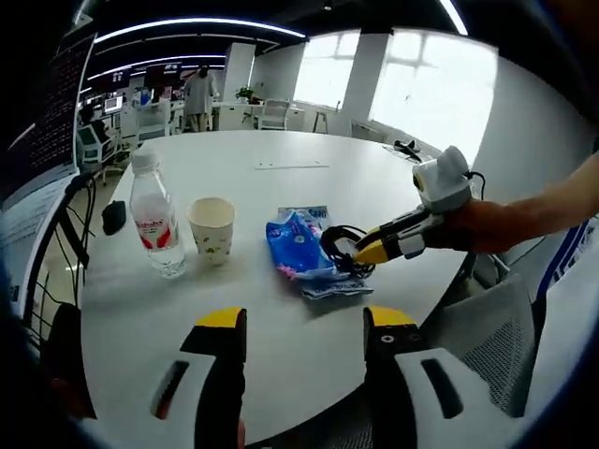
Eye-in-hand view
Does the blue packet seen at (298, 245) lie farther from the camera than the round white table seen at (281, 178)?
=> no
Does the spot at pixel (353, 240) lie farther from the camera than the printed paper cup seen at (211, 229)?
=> yes
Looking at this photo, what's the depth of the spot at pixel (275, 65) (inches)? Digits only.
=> 176.5
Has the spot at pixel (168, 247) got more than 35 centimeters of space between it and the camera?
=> no
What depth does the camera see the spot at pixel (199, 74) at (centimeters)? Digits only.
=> 178.7
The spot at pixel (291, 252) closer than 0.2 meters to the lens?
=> no
